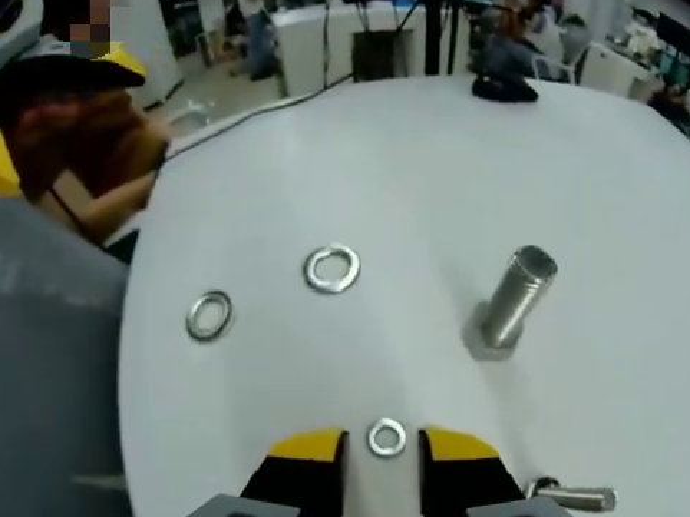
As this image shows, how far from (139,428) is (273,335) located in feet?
0.362

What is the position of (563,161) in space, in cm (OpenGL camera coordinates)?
(22.2, 11.1, -24.7)

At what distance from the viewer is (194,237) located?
0.229 meters

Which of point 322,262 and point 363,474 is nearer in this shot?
point 363,474

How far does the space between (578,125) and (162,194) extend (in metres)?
0.535

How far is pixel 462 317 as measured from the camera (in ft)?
0.514

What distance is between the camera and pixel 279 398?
5.57 inches

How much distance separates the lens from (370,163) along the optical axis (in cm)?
25.6

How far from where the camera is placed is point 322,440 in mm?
85

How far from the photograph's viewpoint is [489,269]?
17.4 cm

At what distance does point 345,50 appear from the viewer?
160.5 centimetres

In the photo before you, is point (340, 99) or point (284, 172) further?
point (340, 99)

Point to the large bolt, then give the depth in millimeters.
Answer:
[514,301], 106 millimeters

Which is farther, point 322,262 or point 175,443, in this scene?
point 322,262

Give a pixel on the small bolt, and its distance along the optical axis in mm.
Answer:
[574, 496], 66 mm

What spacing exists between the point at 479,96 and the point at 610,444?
1.358ft

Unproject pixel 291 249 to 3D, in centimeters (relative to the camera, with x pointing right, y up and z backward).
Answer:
(-3.6, 0.6, -20.3)

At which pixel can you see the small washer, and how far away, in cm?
[389,438], 12.3 cm

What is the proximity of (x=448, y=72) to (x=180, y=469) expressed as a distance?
1961 mm

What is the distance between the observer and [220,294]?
0.187 metres
